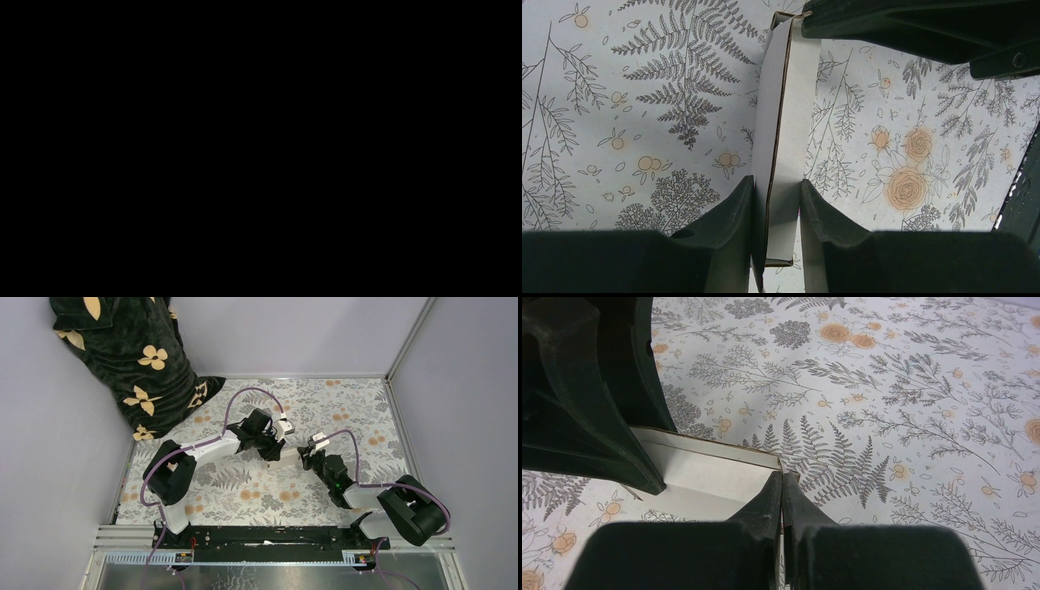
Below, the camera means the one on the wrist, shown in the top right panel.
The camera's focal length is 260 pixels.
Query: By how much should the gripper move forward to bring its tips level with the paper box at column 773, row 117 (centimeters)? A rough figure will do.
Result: About 2cm
